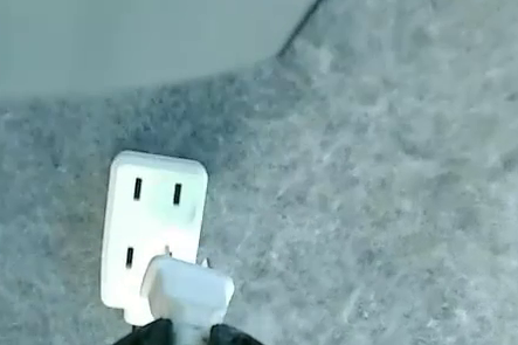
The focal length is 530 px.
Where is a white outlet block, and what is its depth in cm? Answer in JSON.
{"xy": [154, 192], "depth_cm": 16.5}
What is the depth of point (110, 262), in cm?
16.7
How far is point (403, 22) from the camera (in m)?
0.175
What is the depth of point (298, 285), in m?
0.192
